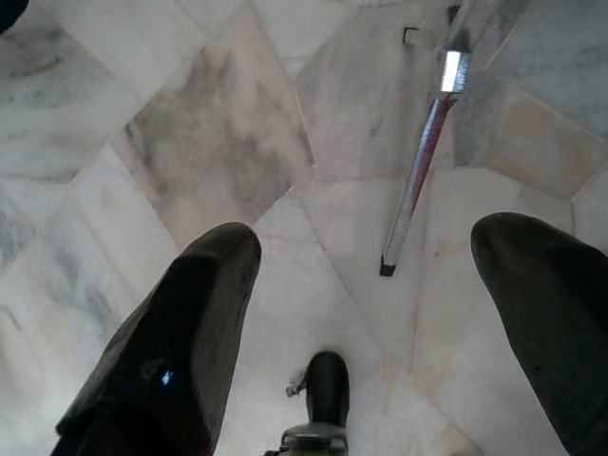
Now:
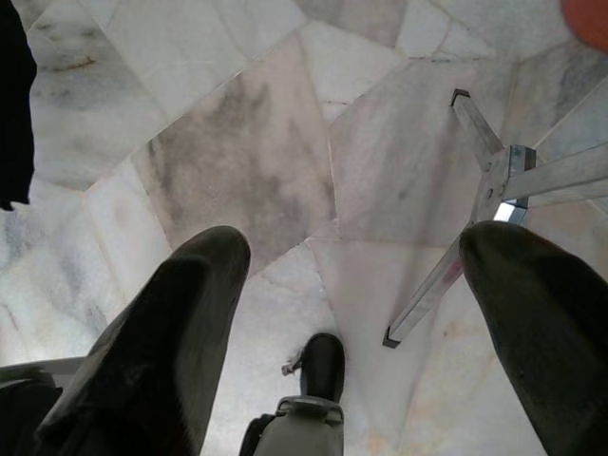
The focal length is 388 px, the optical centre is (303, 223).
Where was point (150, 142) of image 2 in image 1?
[127, 124]
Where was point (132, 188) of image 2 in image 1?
[115, 171]
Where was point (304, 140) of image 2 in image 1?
[273, 97]
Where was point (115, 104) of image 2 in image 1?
[88, 96]
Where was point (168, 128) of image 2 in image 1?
[143, 109]
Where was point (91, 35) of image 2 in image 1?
[56, 36]
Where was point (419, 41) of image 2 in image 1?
out of view
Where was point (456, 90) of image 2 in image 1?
[405, 28]
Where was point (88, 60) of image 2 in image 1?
[56, 59]
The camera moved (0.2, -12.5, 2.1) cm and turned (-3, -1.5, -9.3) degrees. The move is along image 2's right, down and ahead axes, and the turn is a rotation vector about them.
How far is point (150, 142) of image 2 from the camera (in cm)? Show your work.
Match in image 1: (127, 124)
Lens distortion: small
Corrected for the turn = (127, 124) rotated by (3, 1.5, 9.3) degrees = (156, 77)
Shift in y = 77 - 142 = -65 px
Pixels from centre = 77 - 223 = -146 px
Depth = (focal length * move down - pixels from centre * move ahead) / shift = (388 * (-12.5) - (-146) * 2.1) / (-65) = (-4850 - (-306.6)) / (-65) = -4543.4 / (-65) = 69.9 cm
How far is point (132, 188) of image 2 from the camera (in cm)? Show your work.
Match in image 1: (115, 171)
Lens distortion: small
Corrected for the turn = (115, 171) rotated by (3, 1.5, 9.3) degrees = (138, 122)
Shift in y = 122 - 188 = -66 px
Pixels from centre = 122 - 223 = -101 px
Depth = (focal length * move down - pixels from centre * move ahead) / shift = (388 * (-12.5) - (-101) * 2.1) / (-66) = (-4850 - (-212.1)) / (-66) = -4637.9 / (-66) = 70.3 cm
